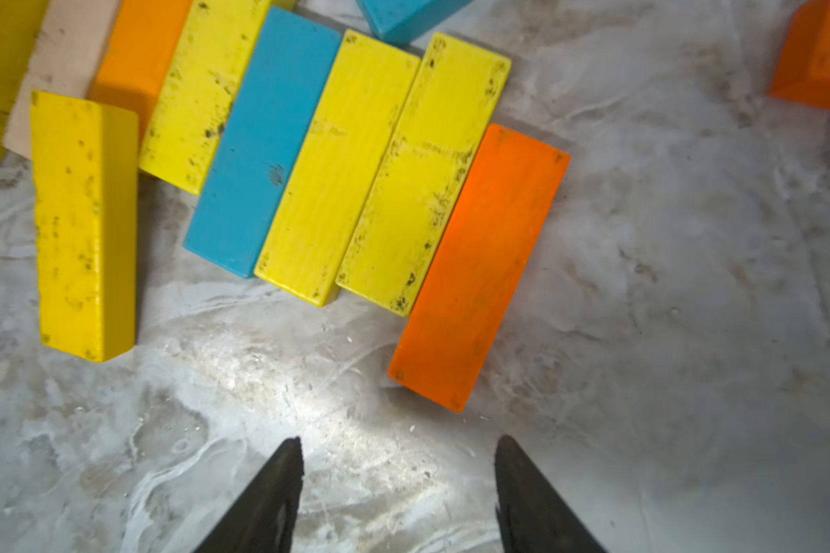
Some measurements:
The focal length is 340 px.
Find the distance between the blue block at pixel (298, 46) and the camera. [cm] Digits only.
12.2
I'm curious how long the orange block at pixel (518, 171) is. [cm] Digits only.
9.0
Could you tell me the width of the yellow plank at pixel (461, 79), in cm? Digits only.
2.9
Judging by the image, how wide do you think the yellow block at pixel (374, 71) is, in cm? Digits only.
2.8
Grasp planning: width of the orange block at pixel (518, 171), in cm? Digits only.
2.9
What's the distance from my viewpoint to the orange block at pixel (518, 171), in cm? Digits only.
11.4
